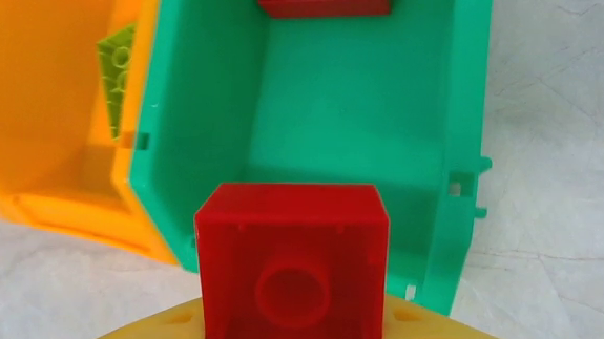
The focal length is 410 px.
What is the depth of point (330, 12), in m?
0.206
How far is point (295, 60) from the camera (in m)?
0.221
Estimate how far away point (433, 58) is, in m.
0.195
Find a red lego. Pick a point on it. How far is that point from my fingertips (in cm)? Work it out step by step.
Where the fingertips would meet: at (293, 320), depth ≈ 9.3 cm
Red lego: at (293, 253), depth ≈ 6.2 cm
Ahead = object depth − fingertip depth = 6.2 − 9.3 = -3.1 cm
Right of the fingertips ≈ -0.1 cm
Down from the fingertips ≈ -2.2 cm
Straight-line distance = √(ahead² + right² + down²) = √((-3.1)² + (-0.1)² + (-2.2)²) = 3.8 cm
